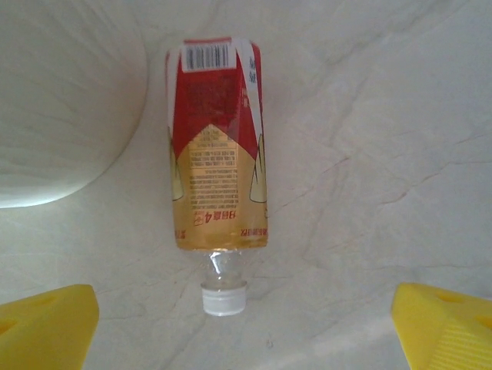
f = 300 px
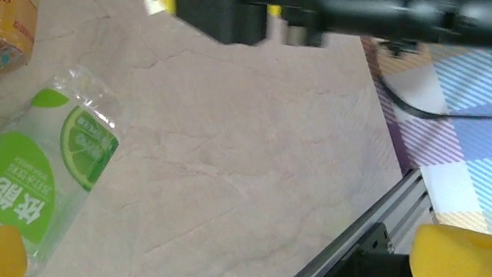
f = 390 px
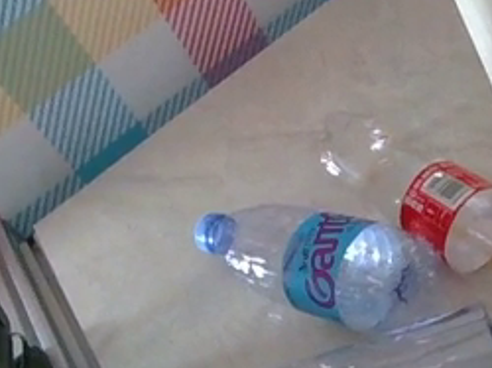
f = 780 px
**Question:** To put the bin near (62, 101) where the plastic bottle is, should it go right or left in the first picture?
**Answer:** right

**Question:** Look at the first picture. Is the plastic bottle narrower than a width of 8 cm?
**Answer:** Yes.

